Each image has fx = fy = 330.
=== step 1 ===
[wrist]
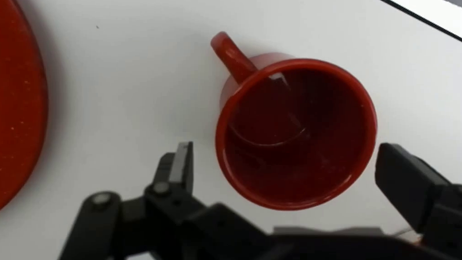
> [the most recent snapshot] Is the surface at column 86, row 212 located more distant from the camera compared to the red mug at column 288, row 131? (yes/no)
no
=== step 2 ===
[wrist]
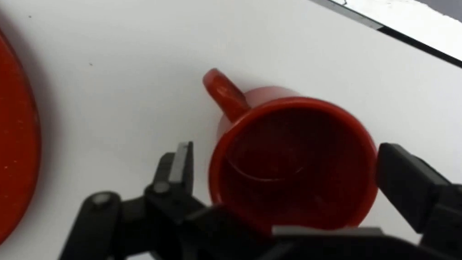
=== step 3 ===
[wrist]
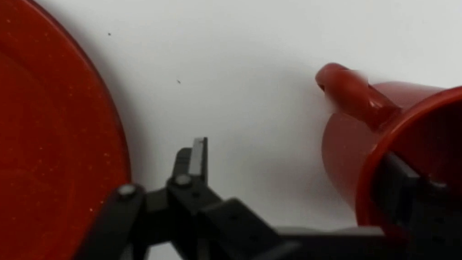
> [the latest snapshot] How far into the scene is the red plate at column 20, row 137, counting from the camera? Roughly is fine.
The camera is 215 millimeters from the red plate at column 20, row 137.
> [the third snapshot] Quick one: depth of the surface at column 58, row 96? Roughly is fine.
It's 199 millimeters away.
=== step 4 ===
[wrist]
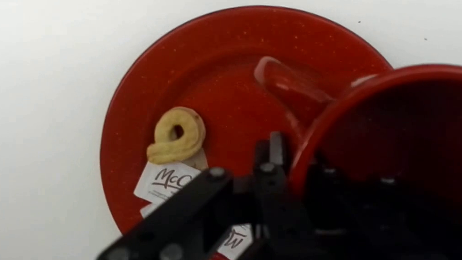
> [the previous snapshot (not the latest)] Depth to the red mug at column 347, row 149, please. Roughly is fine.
Depth: 182 millimeters.
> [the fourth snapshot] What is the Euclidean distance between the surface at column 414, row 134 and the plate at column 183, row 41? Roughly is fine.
I'd say 177 millimeters.
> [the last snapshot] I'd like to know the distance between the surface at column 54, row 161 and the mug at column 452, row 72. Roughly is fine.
Just about 314 millimeters.
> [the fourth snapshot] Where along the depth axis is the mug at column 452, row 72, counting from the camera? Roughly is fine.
That's 125 millimeters.
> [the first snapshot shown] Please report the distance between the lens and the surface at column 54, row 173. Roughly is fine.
The surface at column 54, row 173 sits about 275 millimeters away.
